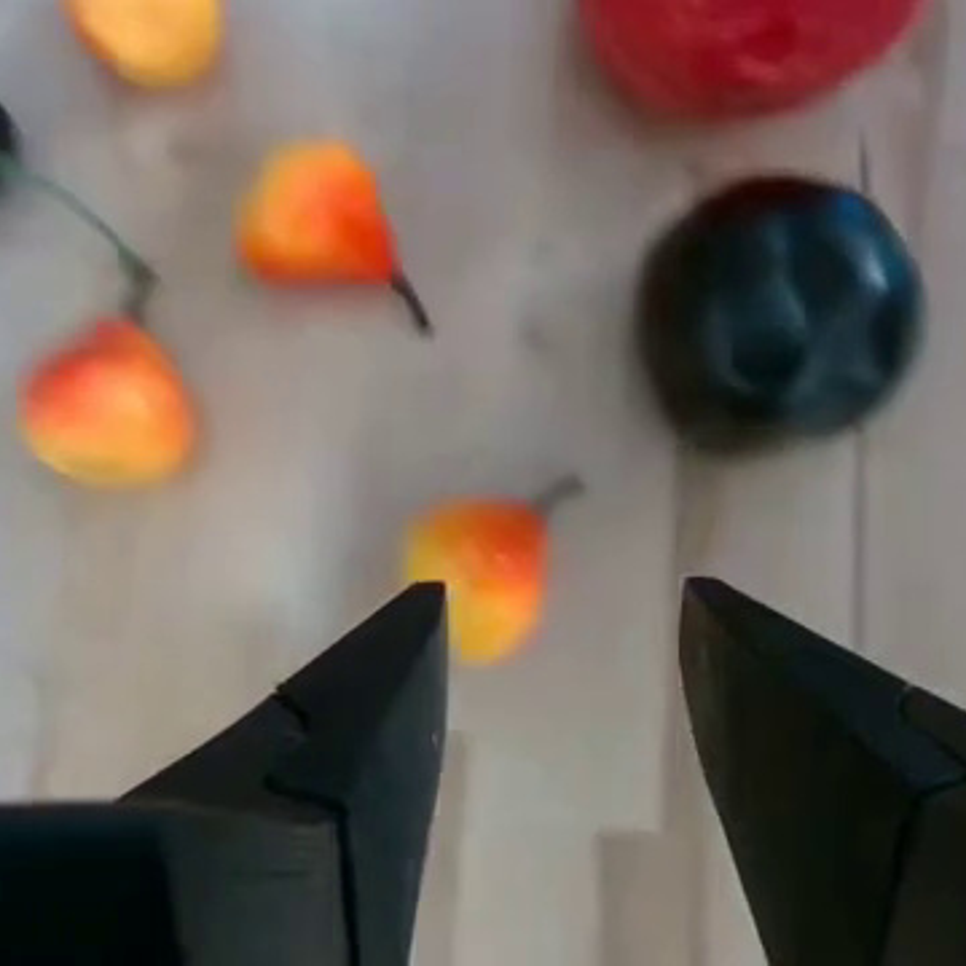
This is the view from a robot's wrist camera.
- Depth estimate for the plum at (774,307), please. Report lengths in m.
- 0.159 metres
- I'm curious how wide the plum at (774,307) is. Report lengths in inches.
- 2.1 inches
